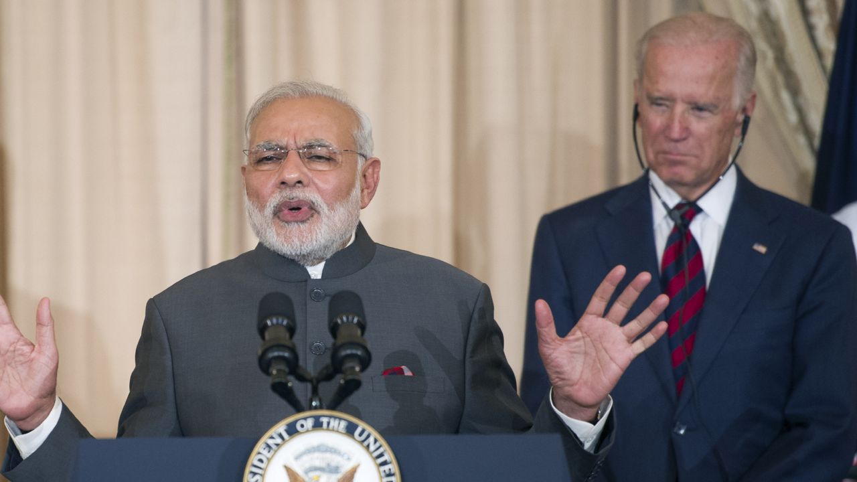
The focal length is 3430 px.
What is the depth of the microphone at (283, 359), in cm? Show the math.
Edges: (278, 292), (290, 406)
Real size across the line of sight: about 12.4 cm
Size in pixels = sqrt((290 - 278)^2 + (406 - 292)^2) = 115 px
Distance from the camera = focal length * real size / size in pixels = 3430 * 12.4 / 115 = 369.8 cm
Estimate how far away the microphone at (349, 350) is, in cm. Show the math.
Edges: (341, 291), (341, 405)
Real size across the line of sight: about 12.4 cm
Size in pixels = 405 - 291 = 114 px
Distance from the camera = focal length * real size / size in pixels = 3430 * 12.4 / 114 = 373.1 cm
